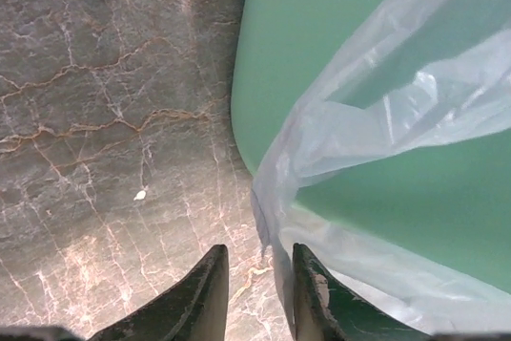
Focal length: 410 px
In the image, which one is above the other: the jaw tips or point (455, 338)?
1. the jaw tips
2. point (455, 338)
1

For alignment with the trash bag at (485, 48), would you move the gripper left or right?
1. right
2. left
1

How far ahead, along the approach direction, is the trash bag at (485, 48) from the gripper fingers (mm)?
17 millimetres

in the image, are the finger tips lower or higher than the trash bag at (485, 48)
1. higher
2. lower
2

